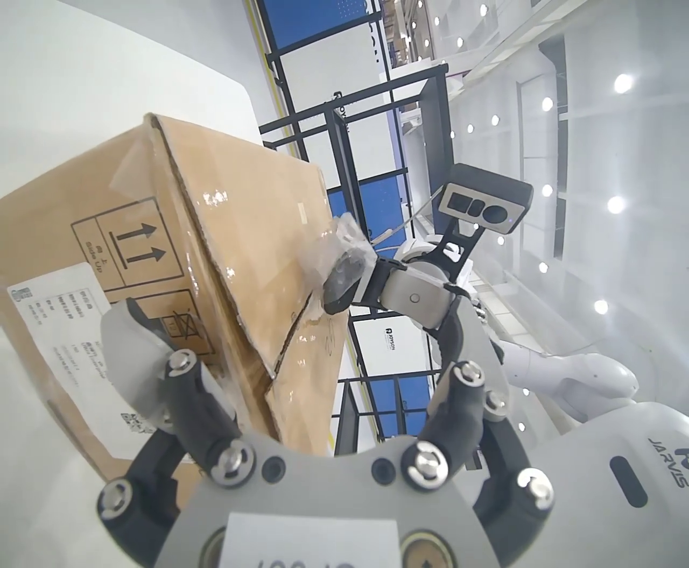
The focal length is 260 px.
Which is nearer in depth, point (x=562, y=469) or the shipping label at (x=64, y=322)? shipping label at (x=64, y=322)
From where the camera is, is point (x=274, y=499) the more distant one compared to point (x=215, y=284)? no
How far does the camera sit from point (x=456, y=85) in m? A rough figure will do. 5.1
